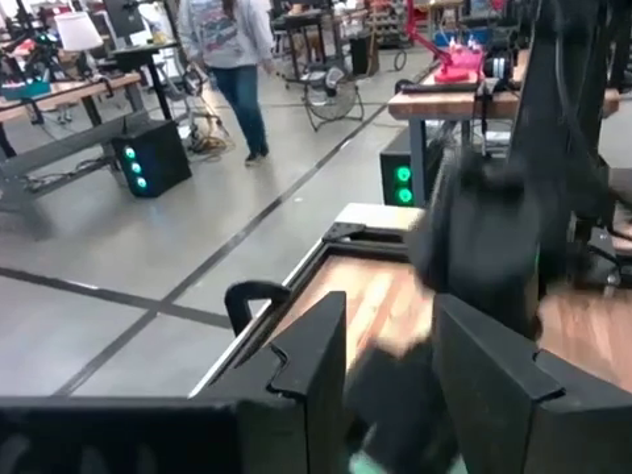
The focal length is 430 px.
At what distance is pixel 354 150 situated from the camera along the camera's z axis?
3.841 meters

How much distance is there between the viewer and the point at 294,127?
470.1 centimetres

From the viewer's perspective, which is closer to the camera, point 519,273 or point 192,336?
point 519,273

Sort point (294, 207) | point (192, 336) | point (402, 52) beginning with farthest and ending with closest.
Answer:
point (402, 52)
point (294, 207)
point (192, 336)

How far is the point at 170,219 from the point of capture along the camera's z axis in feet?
10.484

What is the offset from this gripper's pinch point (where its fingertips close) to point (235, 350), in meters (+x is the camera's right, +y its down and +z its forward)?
(-0.123, 0.125, 0.448)

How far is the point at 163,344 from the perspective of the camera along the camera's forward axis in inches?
78.12

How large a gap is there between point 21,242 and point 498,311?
371.0cm

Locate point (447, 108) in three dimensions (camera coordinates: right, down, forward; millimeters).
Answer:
(490, -480, 1556)

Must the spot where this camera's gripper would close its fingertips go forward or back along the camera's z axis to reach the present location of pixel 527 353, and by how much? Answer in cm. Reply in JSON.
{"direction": "back", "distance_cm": 3.8}

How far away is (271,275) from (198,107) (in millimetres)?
3161

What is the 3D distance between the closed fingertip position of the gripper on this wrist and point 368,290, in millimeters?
542

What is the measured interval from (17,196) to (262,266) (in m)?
2.159

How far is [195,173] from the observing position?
394.6 cm

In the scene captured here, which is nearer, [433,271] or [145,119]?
[433,271]

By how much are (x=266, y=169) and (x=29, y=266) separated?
1.828 metres

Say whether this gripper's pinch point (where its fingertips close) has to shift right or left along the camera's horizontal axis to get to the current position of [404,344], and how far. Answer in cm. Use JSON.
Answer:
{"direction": "right", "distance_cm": 9.2}

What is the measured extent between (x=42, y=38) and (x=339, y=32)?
10.688 ft

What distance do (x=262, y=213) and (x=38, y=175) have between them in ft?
6.870

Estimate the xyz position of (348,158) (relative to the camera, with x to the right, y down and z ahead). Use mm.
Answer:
(283, -673, 3670)

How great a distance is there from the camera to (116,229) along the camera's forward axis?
3.177 meters

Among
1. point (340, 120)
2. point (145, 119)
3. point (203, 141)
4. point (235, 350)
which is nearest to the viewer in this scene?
point (235, 350)

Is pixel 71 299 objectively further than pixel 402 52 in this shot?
No

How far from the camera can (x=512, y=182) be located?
213 millimetres

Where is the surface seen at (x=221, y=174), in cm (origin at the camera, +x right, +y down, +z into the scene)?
(-80.8, -54.4, 381.3)

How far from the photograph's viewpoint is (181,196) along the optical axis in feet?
11.618

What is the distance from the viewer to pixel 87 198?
3816 millimetres
